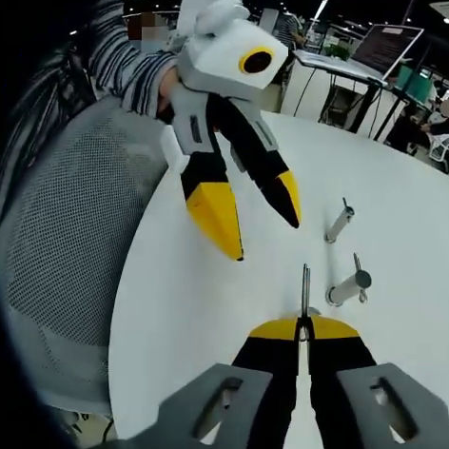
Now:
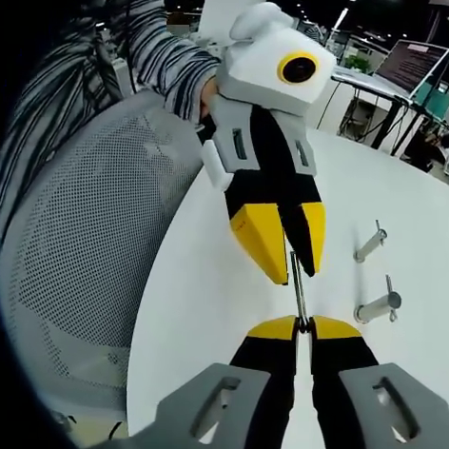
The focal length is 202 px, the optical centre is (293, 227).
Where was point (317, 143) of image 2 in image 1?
[285, 126]
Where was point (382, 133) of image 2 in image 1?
[360, 117]
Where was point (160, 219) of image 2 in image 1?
[132, 214]
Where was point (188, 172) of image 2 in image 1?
[157, 168]
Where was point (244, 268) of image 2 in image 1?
[210, 255]
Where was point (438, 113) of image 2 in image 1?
[419, 97]
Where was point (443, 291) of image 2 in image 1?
[426, 272]
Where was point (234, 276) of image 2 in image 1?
[200, 264]
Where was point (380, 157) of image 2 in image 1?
[354, 139]
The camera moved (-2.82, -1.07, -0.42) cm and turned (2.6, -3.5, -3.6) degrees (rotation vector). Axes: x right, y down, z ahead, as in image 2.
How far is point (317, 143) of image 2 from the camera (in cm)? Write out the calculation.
Match in image 1: (285, 126)
Lens distortion: too large to triangulate
Estimated depth: about 44.5 cm
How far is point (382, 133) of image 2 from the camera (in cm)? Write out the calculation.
Match in image 1: (360, 117)
Lens distortion: too large to triangulate
Estimated depth: about 72.3 cm
